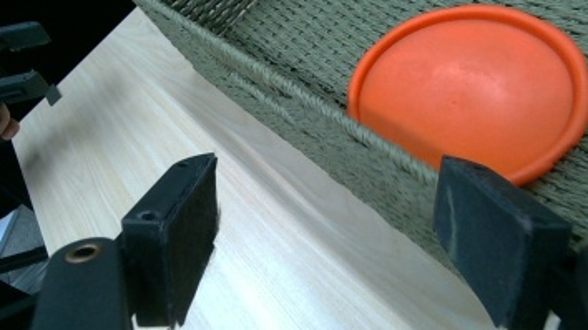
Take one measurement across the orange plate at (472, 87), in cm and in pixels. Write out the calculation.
True size ~ 14.3 cm
Opposite edges: (387, 33), (574, 145)
Size in pixels = sqrt((574 - 387)**2 + (145 - 33)**2) = 218 px
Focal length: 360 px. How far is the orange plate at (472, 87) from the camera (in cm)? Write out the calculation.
Distance from the camera = focal length * true size / size in pixels = 360 * 14.3 / 218 = 23.6 cm
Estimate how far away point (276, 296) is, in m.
0.254
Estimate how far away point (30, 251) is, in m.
1.376
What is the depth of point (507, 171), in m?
0.215
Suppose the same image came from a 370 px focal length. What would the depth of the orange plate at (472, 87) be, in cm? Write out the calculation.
Distance from the camera = focal length * true size / size in pixels = 370 * 14.3 / 218 = 24.3 cm
